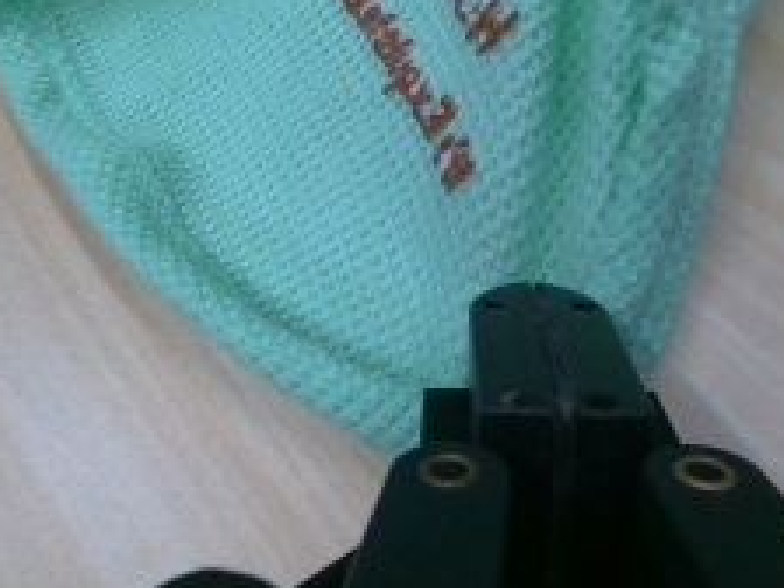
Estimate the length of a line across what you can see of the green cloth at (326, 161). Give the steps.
Actual size ≈ 10.8 cm
Edge pixels: (47, 161), (715, 161)
Size in pixels = 715 − 47 = 668 px
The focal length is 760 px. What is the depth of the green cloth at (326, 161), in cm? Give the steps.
Distance from the camera = focal length × actual size ÷ size in pixels = 760 × 10.8 ÷ 668 = 12.3 cm
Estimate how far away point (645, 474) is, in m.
0.069
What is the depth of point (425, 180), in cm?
11.1
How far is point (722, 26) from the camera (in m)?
0.117
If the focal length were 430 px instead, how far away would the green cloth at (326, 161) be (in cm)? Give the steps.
Distance from the camera = focal length × actual size ÷ size in pixels = 430 × 10.8 ÷ 668 = 7.0 cm
